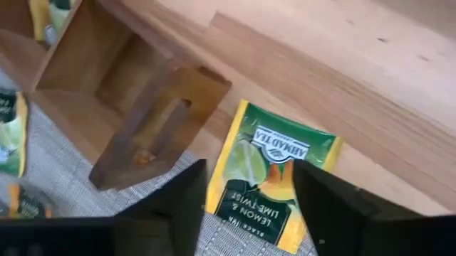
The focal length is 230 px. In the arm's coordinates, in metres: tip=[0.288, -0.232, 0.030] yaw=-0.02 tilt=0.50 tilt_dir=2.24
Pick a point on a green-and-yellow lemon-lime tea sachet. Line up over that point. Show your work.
Green-and-yellow lemon-lime tea sachet: at (269, 176)
Spot straight below the gripper: (269, 158)
Gap right in the picture ≈ 0.000 m
Gap up in the picture ≈ -0.011 m
Picture right, in the arm's axes = (cos(yaw), sin(yaw)) = (cos(-0.02), sin(-0.02)) = (1.000, -0.020)
Picture up, in the arm's axes = (-sin(yaw), cos(yaw)) = (0.020, 1.000)
Move = gap right × picture right + gap up × picture up = 0.000 × (1.000, -0.020) + (-0.011) × (0.020, 1.000) = (0.000, -0.011) m
Goal = tip + move = (0.288, -0.232) + (0.000, -0.011) = (0.288, -0.243) m
Distance to move = √(0.000² + (-0.011)²) = 0.011 m
Lined up to begin with (within 0.02 m)? 0.011 < 0.02, so yes
